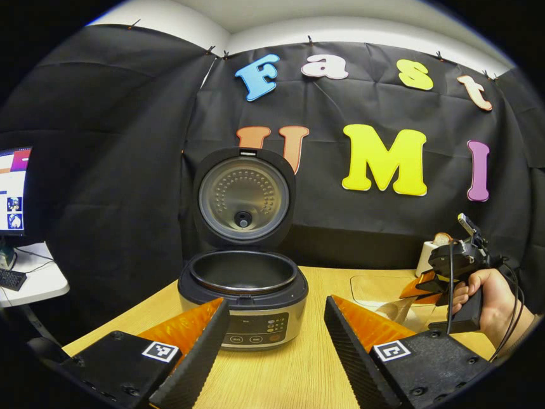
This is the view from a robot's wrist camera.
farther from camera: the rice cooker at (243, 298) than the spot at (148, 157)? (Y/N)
N

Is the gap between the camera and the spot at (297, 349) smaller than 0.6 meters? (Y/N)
Y

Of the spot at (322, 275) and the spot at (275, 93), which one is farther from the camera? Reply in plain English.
Of the spot at (275, 93) and the spot at (322, 275), the one sitting further away is the spot at (275, 93).

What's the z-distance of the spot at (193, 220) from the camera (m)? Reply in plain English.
The spot at (193, 220) lies at roughly 0.850 meters from the camera.

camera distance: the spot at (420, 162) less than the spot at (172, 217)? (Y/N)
Y

